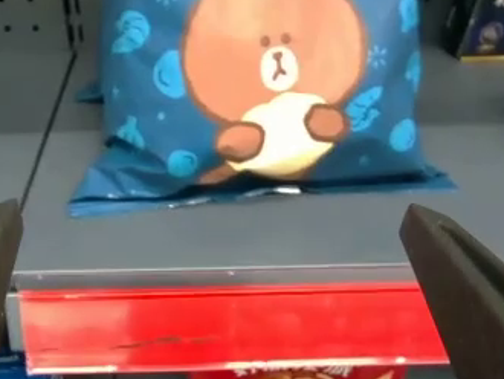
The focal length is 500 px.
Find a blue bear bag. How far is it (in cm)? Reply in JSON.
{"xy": [261, 66], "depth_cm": 24.1}
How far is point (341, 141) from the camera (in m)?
0.266
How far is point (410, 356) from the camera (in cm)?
25.1
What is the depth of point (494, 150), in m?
0.330
